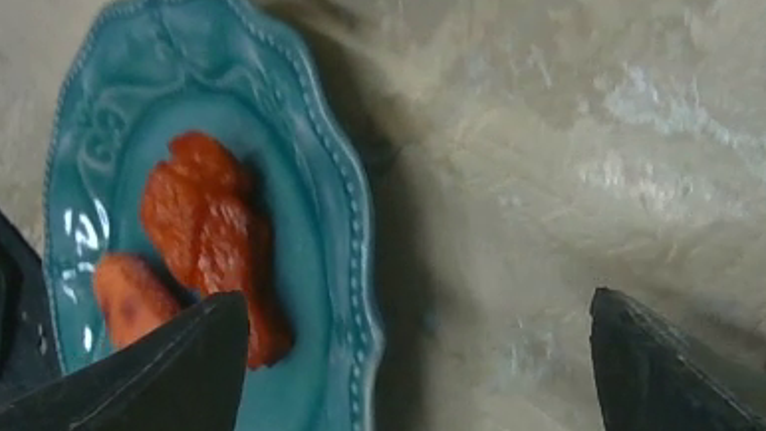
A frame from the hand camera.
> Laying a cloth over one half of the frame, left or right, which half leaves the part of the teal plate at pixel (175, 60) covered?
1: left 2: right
1
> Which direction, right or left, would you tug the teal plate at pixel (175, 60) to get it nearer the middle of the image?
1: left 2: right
2
